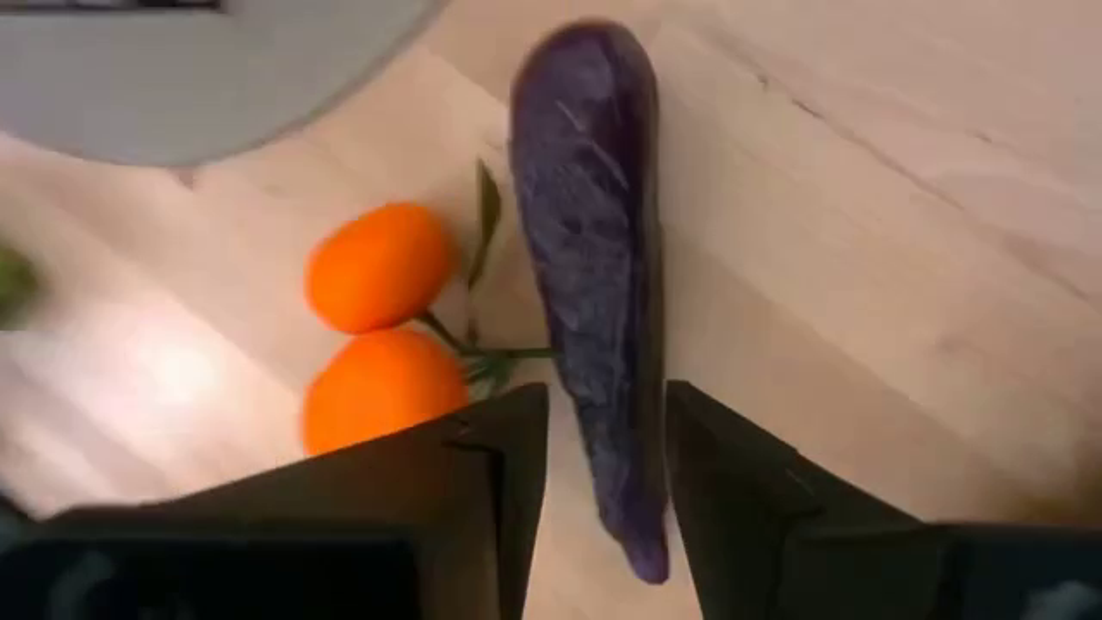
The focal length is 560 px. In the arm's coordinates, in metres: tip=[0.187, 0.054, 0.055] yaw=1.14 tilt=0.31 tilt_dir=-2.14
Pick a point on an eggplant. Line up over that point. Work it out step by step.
Eggplant: at (596, 259)
Going straight down, the gripper lands at: (625, 359)
Error right in the image ≈ -0.008 m
Error up in the image ≈ 0.024 m
Image right, in the arm's axes = (cos(yaw), sin(yaw)) = (cos(1.14), sin(1.14)) = (0.418, 0.909)
Image up, in the arm's axes = (-sin(yaw), cos(yaw)) = (-0.909, 0.418)
Move = error right * image right + error up * image up = -0.008 * (0.418, 0.909) + 0.024 * (-0.909, 0.418) = (-0.025, 0.003) m
Target = tip + move = (0.187, 0.054) + (-0.025, 0.003) = (0.162, 0.057) m
Distance to move = sqrt((-0.025)^2 + 0.003^2) = 0.025 m
Lined up before the move (within 0.02 m)? 0.025 >= 0.02, so no
